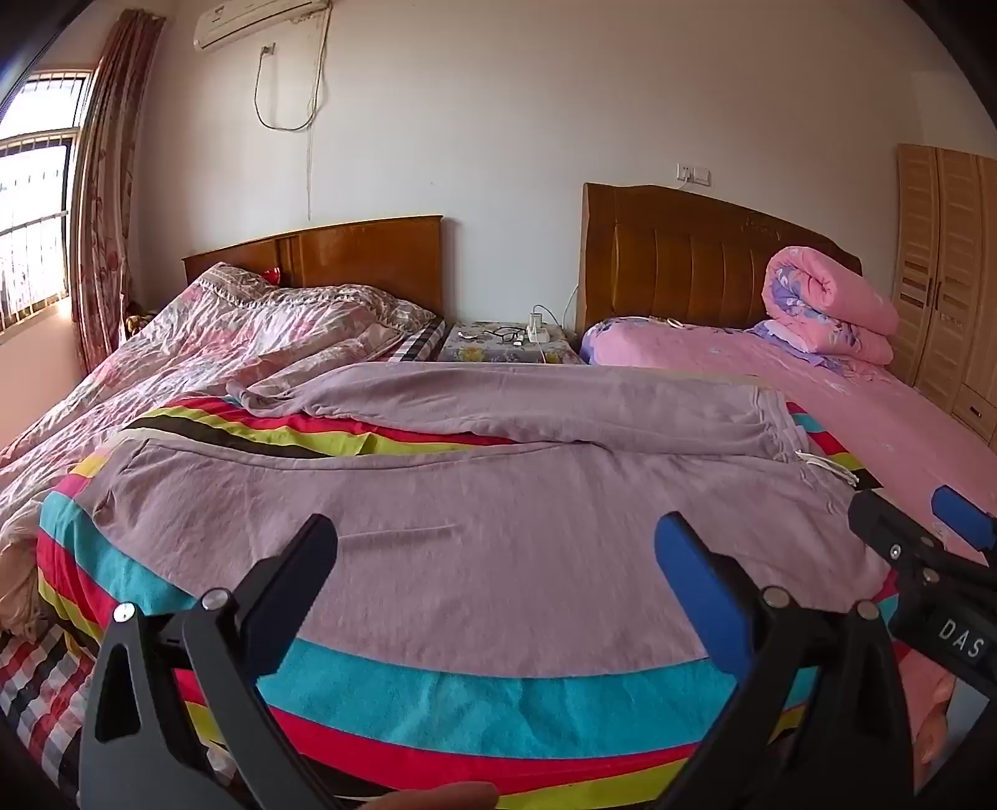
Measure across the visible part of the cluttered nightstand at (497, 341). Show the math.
Physical size ≈ 48.3 cm
Endpoints: (445, 341), (568, 343)
Size in the image = √((568 − 445)² + (343 − 341)²) = 123 px
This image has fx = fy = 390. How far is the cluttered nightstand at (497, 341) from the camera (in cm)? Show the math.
Distance = focal length × physical size / size in the image = 390 × 48.3 / 123 = 153.1 cm
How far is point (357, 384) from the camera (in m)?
0.532
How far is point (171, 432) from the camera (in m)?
0.374
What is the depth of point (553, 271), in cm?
164.9
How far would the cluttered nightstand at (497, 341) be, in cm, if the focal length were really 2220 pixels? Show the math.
Distance = focal length × physical size / size in the image = 2220 × 48.3 / 123 = 871.8 cm
